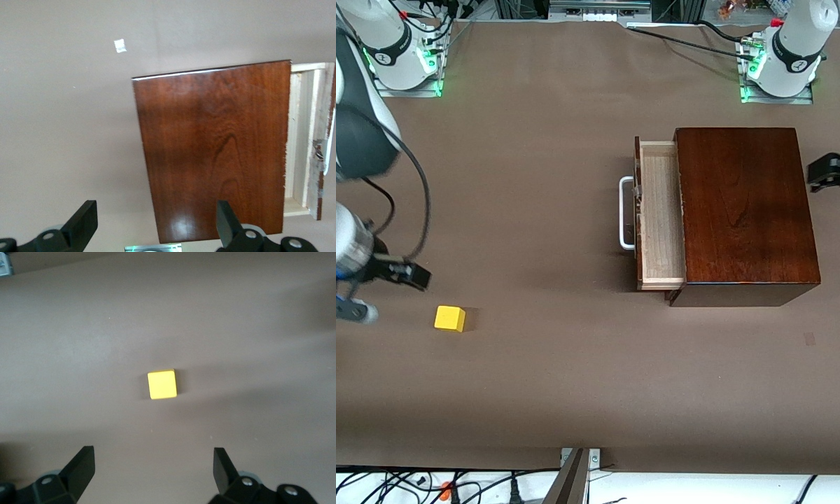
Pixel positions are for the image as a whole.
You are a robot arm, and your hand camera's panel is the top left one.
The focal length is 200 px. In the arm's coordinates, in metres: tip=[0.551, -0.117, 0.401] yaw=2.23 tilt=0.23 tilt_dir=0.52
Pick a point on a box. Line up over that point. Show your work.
Box: at (214, 147)
Where the gripper would land: (166, 128)
Error right in the image ≈ 0.084 m
Error up in the image ≈ -0.035 m
Image right, in the arm's axes = (cos(yaw), sin(yaw)) = (cos(2.23), sin(2.23)) = (-0.612, 0.790)
Image up, in the arm's axes = (-sin(yaw), cos(yaw)) = (-0.790, -0.612)
Move = error right × image right + error up × image up = 0.084 × (-0.612, 0.790) + (-0.035) × (-0.790, -0.612) = (-0.024, 0.088) m
Target = tip + move = (0.551, -0.117) + (-0.024, 0.088) = (0.527, -0.029) m
Length of the move = √((-0.024)² + 0.088²) = 0.091 m
Already lined up (within 0.02 m)? 0.091 ≥ 0.02, so no
